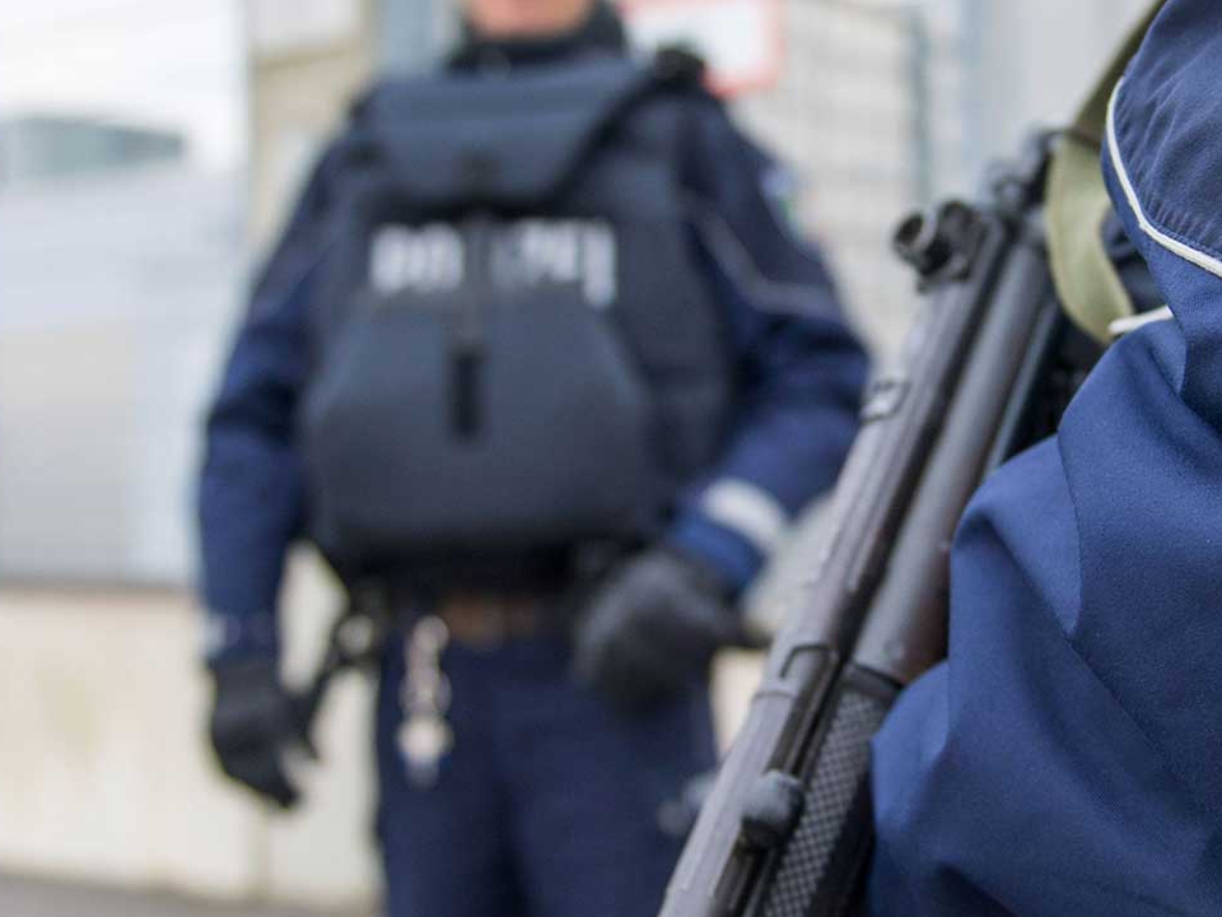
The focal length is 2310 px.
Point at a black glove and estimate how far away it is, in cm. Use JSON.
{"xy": [653, 627], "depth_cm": 205.7}
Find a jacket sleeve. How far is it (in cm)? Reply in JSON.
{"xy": [262, 433], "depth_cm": 234.3}
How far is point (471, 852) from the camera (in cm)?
217.3
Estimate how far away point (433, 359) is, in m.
2.130
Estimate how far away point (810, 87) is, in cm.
349.1
